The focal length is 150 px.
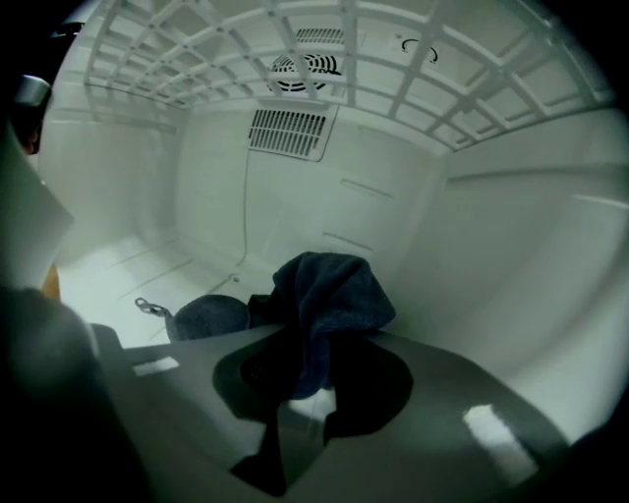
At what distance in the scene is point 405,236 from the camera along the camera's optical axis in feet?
0.469

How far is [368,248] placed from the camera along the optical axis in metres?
0.156

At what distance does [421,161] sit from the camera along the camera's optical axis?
0.387 ft

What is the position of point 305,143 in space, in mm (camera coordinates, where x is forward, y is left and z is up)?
(139, 15, 113)

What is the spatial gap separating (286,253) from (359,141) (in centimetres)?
14.8

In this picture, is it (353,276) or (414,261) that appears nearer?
(353,276)

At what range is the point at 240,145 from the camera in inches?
5.89

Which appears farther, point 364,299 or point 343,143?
point 343,143

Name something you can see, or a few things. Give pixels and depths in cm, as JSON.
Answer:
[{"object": "cloth", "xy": [329, 290], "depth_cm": 9.0}]

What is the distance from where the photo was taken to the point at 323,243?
165 millimetres

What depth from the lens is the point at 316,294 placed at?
0.294 feet

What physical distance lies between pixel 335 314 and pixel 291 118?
0.195 m

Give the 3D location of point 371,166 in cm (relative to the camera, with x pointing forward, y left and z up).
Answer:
(13.3, -5.3, 8.2)

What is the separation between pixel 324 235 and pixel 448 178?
0.439 ft

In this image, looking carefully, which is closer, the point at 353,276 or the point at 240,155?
the point at 353,276

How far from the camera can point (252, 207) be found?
170 mm

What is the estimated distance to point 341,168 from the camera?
0.140 metres

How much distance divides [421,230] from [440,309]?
0.082 meters
